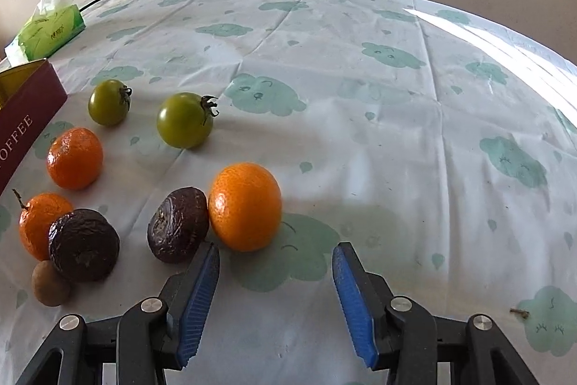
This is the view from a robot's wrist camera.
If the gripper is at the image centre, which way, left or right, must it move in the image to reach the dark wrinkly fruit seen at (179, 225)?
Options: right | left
left
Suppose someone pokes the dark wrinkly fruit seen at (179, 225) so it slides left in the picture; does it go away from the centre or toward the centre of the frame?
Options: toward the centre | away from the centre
away from the centre
